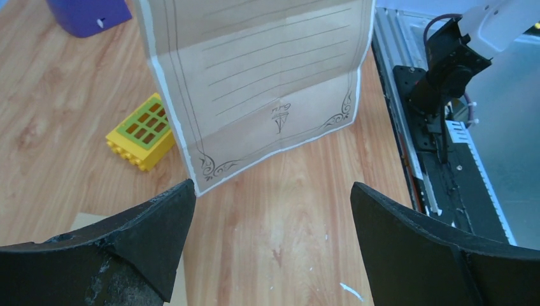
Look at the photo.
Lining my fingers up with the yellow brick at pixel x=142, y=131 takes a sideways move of 18 centimeters to the left.
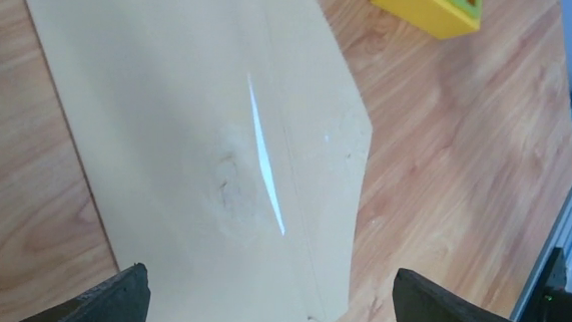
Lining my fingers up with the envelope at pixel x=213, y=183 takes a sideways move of 3 centimeters to the left.
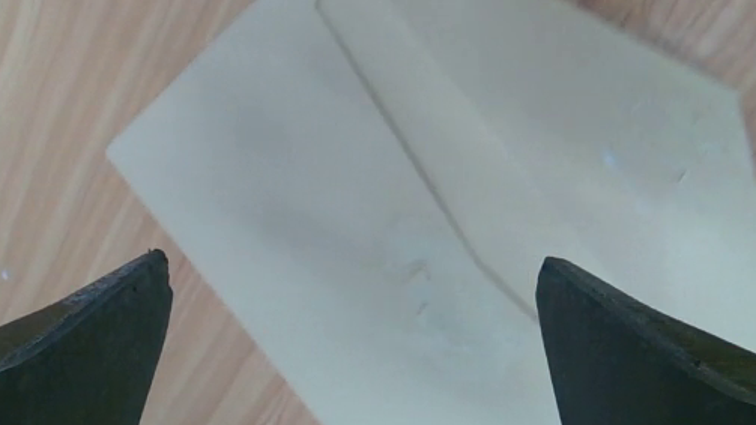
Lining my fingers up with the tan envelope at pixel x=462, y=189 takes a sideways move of 3 centimeters to the right.
